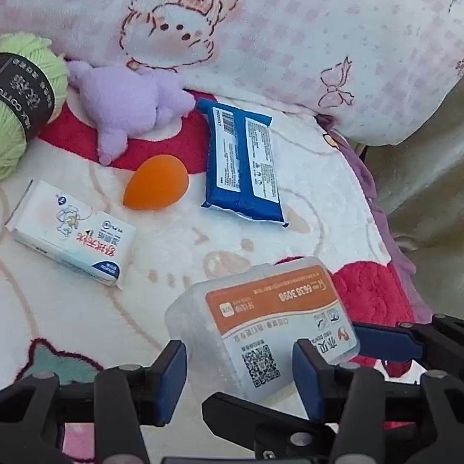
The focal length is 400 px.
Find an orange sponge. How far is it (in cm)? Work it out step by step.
Pixel: (157, 185)
Endpoints: (129, 182), (188, 182)
Size in pixels = 188 - 129 = 59 px
Actual size ≈ 4.5 cm
Depth = focal length * actual size / size in pixels = 400 * 4.5 / 59 = 30.5 cm
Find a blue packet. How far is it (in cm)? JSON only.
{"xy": [240, 165], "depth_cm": 35.0}
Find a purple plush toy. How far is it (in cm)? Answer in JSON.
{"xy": [125, 103], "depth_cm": 29.5}
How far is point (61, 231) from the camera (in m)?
0.240
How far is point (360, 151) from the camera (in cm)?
79.3
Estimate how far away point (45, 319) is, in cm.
22.9
